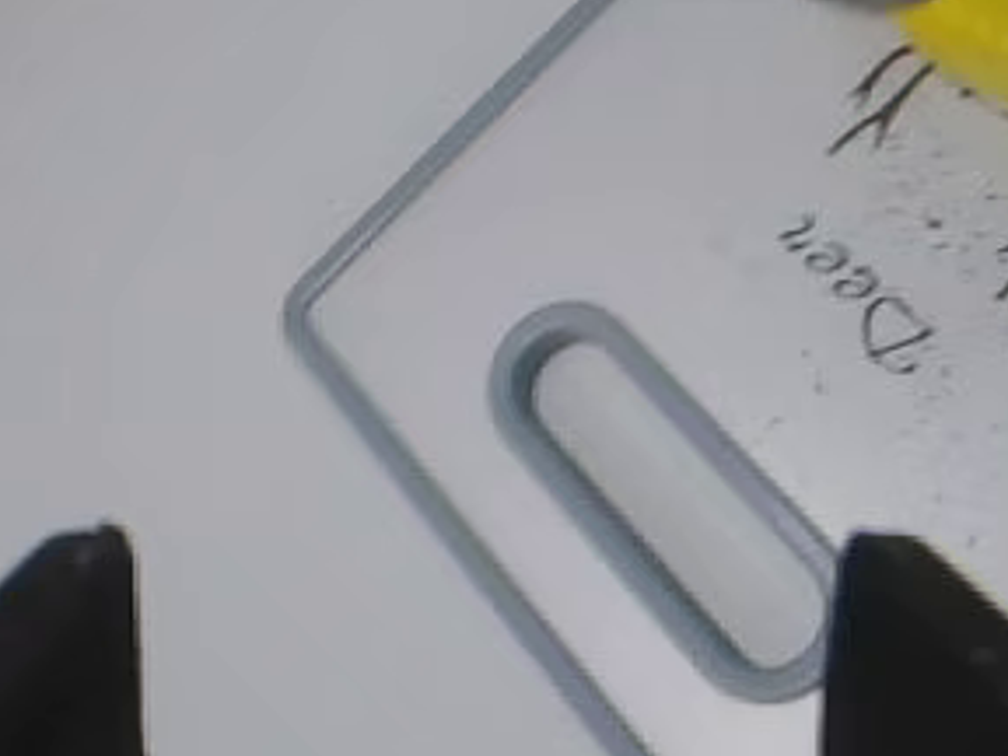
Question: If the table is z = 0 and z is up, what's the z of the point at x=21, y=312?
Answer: 0.0 centimetres

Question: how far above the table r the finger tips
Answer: 27.7 centimetres

